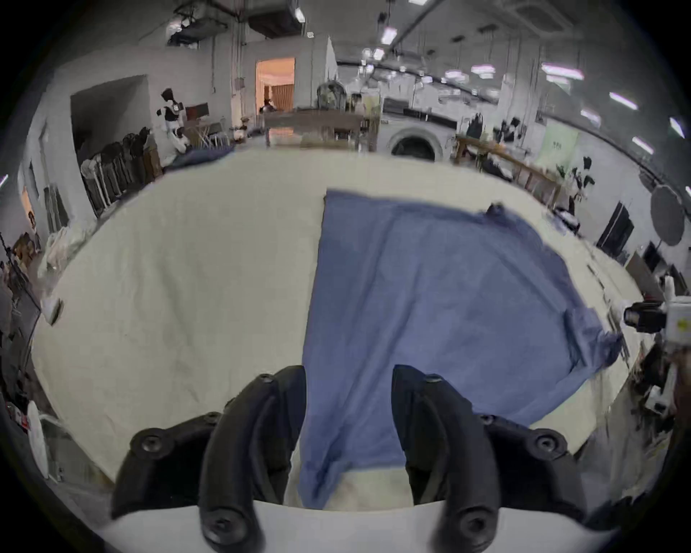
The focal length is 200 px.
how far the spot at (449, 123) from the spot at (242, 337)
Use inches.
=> 66 in
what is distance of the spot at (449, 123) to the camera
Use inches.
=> 42 in
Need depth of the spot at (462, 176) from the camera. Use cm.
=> 79 cm
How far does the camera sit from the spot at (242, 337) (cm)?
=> 20 cm
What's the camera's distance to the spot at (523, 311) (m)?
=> 0.26 m
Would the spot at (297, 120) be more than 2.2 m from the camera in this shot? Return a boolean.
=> false
